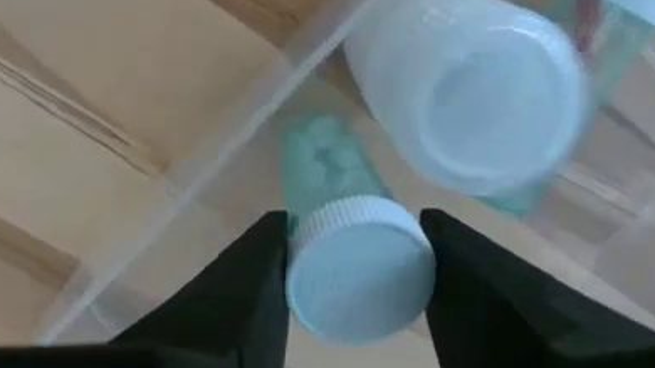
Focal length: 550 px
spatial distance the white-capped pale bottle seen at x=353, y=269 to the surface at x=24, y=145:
10.6 centimeters
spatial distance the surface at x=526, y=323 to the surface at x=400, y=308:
3.3 centimeters
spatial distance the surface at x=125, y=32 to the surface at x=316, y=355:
12.1 centimeters
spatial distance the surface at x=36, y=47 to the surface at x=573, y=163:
15.6 centimeters
